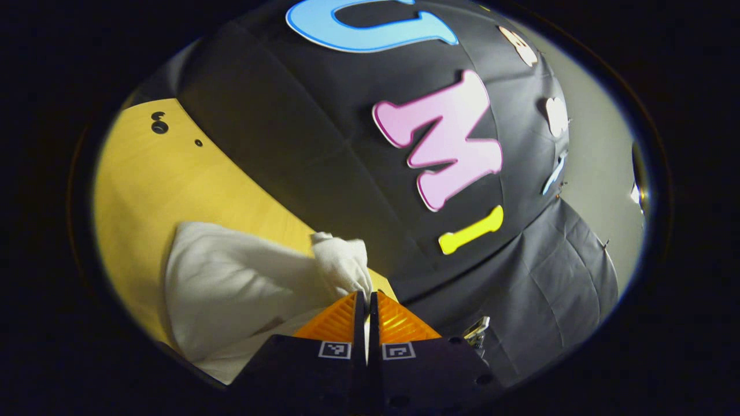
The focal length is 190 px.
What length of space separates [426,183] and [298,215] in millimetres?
356

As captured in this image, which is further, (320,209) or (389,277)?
(389,277)

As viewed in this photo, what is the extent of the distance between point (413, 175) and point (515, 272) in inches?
41.06

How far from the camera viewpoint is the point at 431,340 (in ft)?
0.20

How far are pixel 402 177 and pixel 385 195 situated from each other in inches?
2.70

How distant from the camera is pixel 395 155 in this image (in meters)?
0.38

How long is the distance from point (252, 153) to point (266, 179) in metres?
0.09

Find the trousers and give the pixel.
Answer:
[243,283]

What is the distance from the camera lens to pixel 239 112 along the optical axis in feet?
0.87

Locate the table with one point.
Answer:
(150, 185)

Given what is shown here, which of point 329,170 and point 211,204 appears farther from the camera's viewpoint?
point 329,170

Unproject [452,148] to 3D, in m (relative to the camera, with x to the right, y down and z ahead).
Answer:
(0.203, -0.176, 0.399)

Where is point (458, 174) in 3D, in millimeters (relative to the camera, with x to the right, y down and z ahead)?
(243, -114, 459)

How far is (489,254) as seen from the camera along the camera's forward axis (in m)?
0.80

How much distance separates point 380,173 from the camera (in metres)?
0.41

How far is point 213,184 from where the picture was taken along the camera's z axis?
26.3 cm

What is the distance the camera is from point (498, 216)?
63.0 cm

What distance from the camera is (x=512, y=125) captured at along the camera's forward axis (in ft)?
1.23

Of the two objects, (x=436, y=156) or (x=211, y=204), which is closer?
(x=211, y=204)
